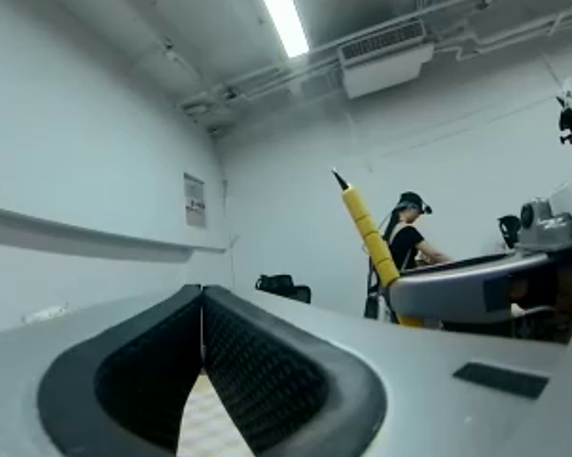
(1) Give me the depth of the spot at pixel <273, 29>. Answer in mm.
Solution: 2165 mm.
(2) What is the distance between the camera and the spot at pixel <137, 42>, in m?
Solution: 1.828 m.
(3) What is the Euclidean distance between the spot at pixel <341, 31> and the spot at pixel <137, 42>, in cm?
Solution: 215.0 cm.
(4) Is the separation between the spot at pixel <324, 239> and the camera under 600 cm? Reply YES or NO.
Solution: YES.
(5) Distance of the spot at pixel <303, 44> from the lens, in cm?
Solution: 203.0 cm.
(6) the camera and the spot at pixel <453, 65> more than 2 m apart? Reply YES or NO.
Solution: YES.
